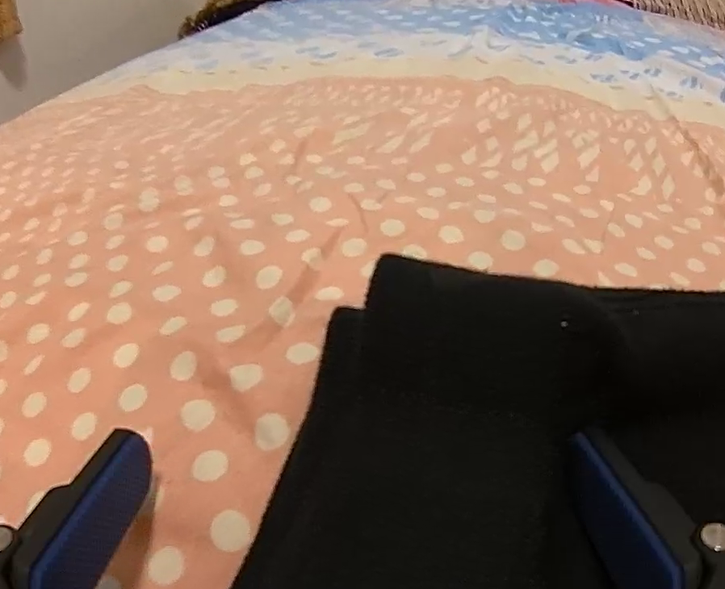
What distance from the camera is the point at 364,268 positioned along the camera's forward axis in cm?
17.6

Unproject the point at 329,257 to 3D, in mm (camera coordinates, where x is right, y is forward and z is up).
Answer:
(-12, 181, 13)

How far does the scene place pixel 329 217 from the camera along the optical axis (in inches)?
8.08

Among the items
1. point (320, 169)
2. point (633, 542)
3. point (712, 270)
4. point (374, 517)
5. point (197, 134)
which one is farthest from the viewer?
point (197, 134)

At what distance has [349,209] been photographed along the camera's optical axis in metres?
0.21

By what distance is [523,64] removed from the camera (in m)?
0.40

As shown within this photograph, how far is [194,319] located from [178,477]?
0.194 feet

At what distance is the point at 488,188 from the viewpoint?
225 millimetres

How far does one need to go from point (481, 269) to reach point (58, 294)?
6.61 inches

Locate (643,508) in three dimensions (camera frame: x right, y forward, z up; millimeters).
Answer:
(50, 72, -38)

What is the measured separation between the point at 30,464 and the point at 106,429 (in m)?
0.03

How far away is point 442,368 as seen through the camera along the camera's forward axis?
0.11 m

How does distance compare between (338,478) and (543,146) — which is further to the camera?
(543,146)

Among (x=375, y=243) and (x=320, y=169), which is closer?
(x=375, y=243)

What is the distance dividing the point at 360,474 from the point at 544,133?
249 millimetres

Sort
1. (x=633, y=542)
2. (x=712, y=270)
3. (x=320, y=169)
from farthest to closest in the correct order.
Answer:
(x=320, y=169), (x=712, y=270), (x=633, y=542)

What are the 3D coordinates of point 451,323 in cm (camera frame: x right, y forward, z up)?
(2.1, 11.4, -0.7)

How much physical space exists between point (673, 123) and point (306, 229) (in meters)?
0.29

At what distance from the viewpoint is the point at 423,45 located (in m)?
0.47

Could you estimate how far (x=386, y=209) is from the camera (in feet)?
0.69

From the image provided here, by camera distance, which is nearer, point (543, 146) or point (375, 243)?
point (375, 243)

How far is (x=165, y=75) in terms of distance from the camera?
0.47m

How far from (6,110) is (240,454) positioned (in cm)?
153.0
